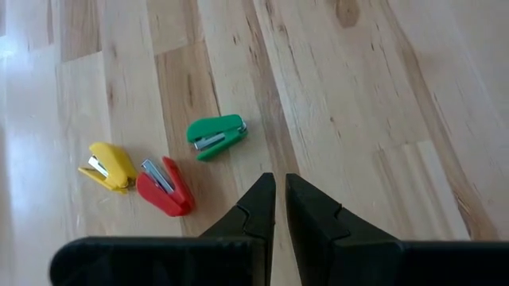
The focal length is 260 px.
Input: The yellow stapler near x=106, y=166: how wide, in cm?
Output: About 3.7 cm.
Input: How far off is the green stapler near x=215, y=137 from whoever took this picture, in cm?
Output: Somewhere near 17.2 cm.
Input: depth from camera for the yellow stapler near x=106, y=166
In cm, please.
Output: Somewhere near 17.5 cm.
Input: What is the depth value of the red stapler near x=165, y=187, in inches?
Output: Estimated at 6.7 in.
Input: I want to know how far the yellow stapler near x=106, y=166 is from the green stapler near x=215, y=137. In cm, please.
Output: Roughly 7.7 cm.
